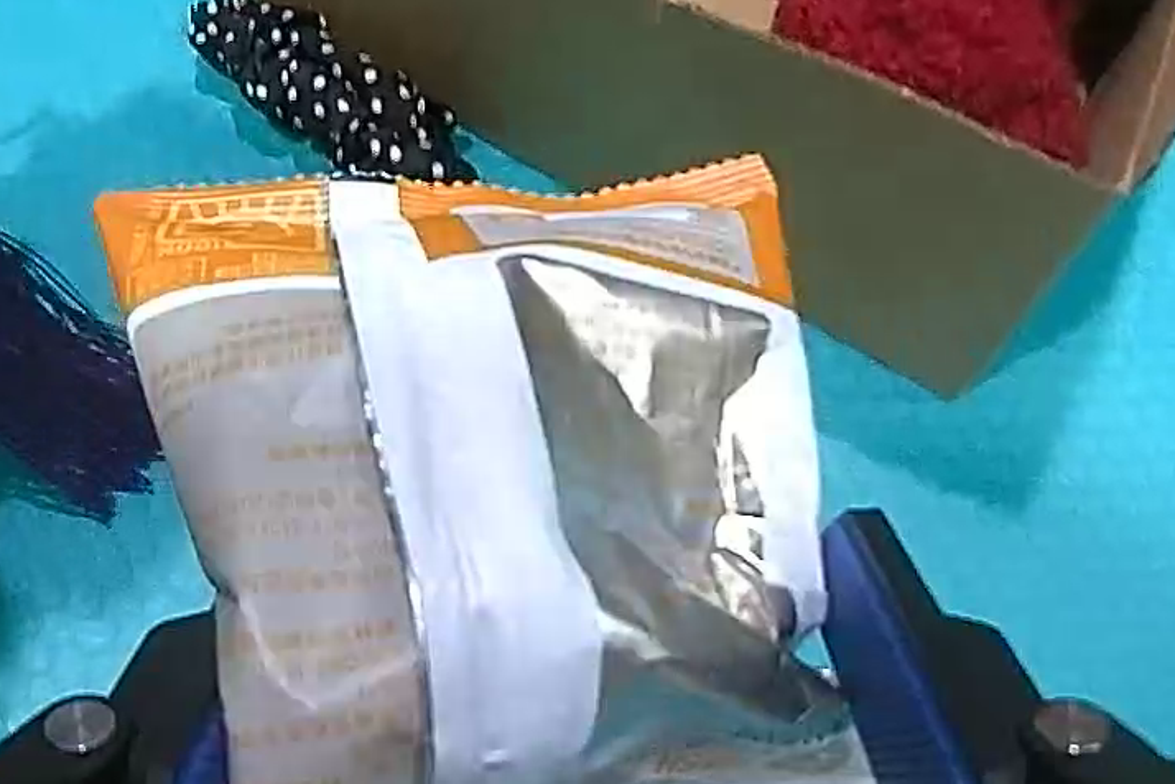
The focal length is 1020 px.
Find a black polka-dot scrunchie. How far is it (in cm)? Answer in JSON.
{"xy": [311, 88], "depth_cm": 25.2}
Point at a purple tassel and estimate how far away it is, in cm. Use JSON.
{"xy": [55, 384], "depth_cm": 21.1}
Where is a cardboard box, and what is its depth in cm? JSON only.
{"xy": [924, 228], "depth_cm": 19.4}
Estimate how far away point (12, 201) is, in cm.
26.1
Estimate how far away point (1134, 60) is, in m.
0.211
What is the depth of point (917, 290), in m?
0.211
